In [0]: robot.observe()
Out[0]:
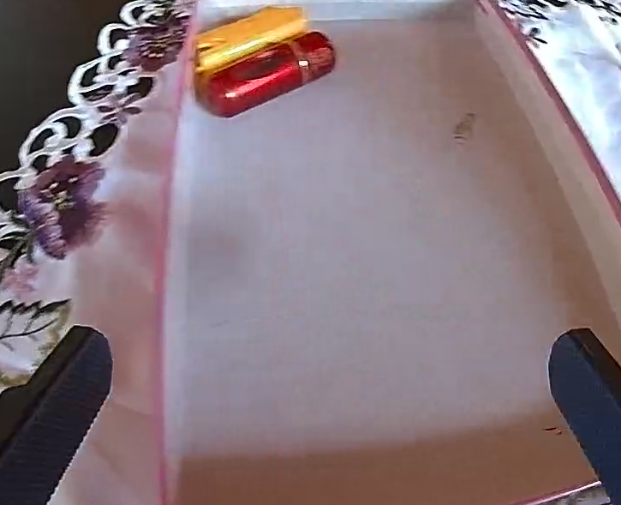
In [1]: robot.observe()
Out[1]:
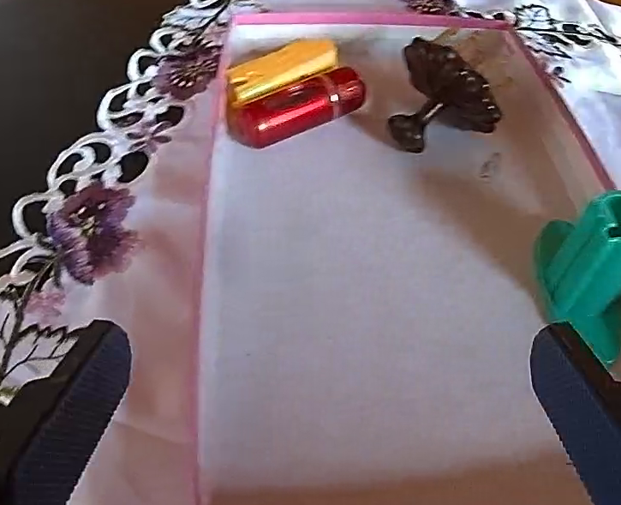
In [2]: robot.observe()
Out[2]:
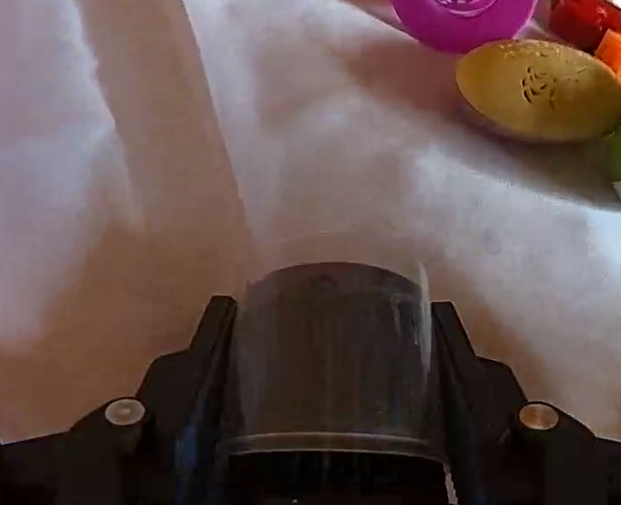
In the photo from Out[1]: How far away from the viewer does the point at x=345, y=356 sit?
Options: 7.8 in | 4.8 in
7.8 in

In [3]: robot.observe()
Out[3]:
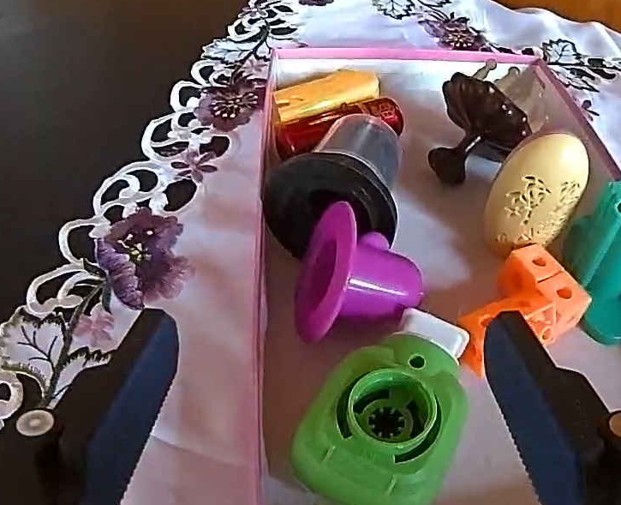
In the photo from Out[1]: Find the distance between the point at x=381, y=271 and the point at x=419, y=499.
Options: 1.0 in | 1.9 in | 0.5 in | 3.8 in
3.8 in

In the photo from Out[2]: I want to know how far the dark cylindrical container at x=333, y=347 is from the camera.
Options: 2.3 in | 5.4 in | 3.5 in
3.5 in

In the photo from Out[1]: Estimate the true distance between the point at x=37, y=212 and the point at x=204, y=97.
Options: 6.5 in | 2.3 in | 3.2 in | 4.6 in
4.6 in

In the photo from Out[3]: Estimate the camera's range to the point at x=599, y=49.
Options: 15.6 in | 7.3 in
15.6 in

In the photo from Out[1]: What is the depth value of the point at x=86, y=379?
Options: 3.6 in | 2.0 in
3.6 in

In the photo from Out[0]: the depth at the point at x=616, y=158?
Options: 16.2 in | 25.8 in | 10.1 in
10.1 in

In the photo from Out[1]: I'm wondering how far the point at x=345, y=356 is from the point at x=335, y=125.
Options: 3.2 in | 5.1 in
5.1 in

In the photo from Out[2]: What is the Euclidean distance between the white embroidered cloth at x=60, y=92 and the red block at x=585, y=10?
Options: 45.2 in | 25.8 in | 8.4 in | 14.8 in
8.4 in

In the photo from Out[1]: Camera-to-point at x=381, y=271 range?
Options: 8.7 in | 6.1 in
8.7 in

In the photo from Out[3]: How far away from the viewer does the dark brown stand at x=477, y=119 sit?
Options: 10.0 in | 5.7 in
10.0 in

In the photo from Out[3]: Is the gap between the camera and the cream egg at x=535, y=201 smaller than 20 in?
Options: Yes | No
Yes

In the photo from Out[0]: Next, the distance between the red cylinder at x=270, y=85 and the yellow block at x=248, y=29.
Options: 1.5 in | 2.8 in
1.5 in

